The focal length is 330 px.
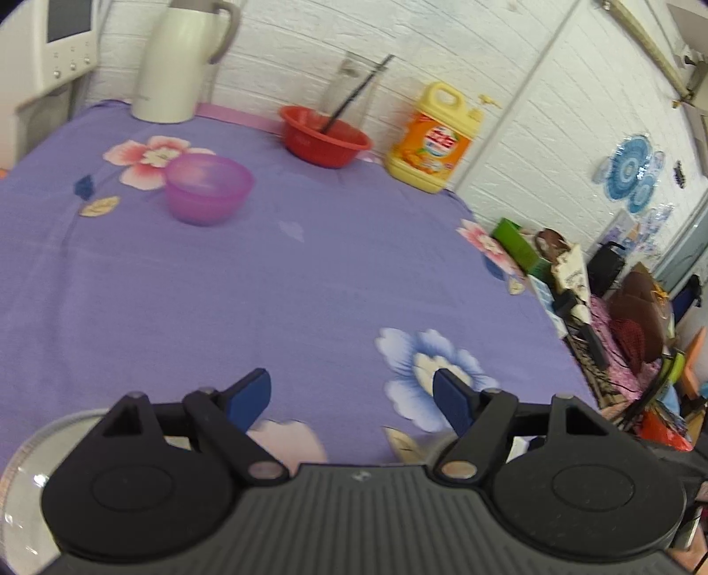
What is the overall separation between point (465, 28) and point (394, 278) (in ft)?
1.97

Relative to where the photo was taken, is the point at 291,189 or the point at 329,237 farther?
the point at 291,189

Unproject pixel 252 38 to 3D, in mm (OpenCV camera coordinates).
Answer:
(-217, -486, 461)

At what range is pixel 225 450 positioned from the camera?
0.210 ft

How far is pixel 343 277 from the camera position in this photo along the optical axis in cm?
34.8

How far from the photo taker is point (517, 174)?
2.759ft

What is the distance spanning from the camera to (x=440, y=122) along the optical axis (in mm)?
582

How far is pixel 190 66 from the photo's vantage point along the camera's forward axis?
1.241 feet

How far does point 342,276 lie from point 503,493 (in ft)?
1.01

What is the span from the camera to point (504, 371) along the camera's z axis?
14.18 inches

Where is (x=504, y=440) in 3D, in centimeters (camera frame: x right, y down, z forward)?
(3.6, 3.8, 7.5)

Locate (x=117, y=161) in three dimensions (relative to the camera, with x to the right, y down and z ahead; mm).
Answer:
(-312, -167, 304)

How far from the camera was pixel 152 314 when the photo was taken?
0.689 ft

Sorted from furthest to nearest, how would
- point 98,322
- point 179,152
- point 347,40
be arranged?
point 347,40 → point 179,152 → point 98,322

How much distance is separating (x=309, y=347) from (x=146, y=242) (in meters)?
0.18

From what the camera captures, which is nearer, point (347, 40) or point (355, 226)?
point (355, 226)

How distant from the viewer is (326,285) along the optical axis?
0.33 metres

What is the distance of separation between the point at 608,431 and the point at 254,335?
236 millimetres

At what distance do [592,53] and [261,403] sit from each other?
1.07m

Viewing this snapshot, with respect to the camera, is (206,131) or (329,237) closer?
(329,237)

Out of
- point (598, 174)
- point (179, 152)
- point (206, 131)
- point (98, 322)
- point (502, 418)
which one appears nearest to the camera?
point (502, 418)

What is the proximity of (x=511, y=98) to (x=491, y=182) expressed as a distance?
25.4cm

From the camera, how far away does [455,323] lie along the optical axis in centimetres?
38.4
